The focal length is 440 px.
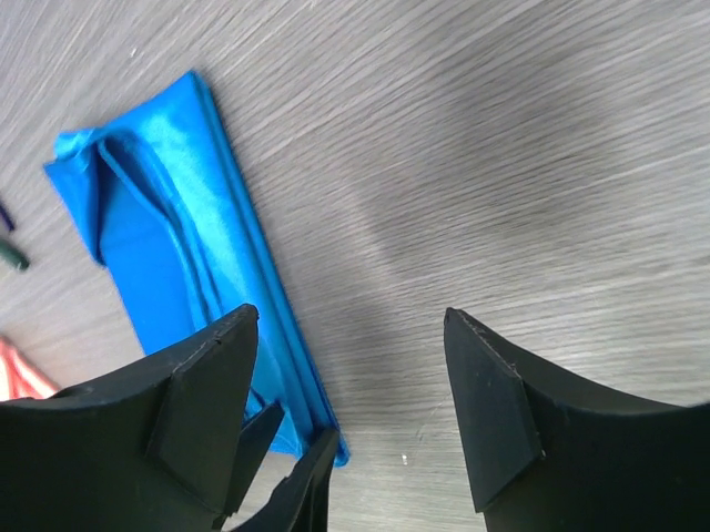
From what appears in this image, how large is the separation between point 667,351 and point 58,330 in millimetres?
502

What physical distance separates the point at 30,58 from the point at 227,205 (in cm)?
19.6

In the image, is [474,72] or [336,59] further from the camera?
[336,59]

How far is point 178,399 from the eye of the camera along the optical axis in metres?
0.085

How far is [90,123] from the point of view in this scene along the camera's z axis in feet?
0.943

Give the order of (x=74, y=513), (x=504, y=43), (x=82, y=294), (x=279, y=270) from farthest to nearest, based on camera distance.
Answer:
(x=82, y=294), (x=279, y=270), (x=504, y=43), (x=74, y=513)

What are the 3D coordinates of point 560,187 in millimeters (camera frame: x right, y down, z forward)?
(77, -29, 162)

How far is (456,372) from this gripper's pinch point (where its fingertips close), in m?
0.040

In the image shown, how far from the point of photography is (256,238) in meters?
0.241

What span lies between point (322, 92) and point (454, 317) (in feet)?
0.395

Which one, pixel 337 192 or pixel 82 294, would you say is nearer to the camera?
pixel 337 192

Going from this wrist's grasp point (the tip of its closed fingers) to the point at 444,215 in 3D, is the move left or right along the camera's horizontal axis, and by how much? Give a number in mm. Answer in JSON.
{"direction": "right", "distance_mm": 41}

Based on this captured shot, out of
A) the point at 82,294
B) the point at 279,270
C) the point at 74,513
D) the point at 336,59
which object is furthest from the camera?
the point at 82,294

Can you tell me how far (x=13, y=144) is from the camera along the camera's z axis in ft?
1.133

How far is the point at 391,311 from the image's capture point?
0.222 m

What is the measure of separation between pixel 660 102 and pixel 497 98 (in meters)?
0.052

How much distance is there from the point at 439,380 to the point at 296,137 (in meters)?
0.141

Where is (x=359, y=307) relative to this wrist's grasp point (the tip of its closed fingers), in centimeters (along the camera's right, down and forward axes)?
(0.5, 0.4, 8.1)

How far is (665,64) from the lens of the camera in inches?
5.29

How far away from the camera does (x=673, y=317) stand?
0.159 meters

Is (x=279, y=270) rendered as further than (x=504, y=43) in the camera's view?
Yes

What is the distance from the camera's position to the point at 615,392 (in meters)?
0.077

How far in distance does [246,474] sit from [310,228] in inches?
6.11

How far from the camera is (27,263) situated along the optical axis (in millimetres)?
408

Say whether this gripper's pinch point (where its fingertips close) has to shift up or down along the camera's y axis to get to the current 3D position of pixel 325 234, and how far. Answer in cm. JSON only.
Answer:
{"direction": "up", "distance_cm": 3.4}

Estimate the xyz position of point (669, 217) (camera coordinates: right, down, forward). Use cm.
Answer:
(10.8, -1.6, 14.8)

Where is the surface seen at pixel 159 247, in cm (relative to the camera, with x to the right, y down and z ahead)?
(-12.9, -1.2, 28.2)
